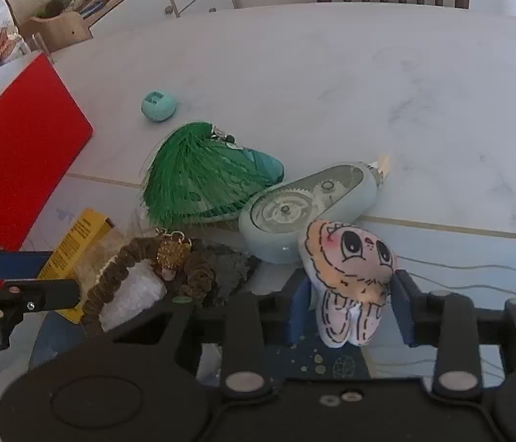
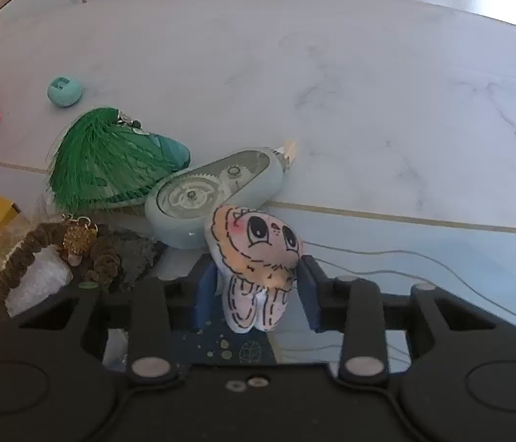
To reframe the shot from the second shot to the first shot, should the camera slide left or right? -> Left
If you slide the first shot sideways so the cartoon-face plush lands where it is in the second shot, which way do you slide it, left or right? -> Left
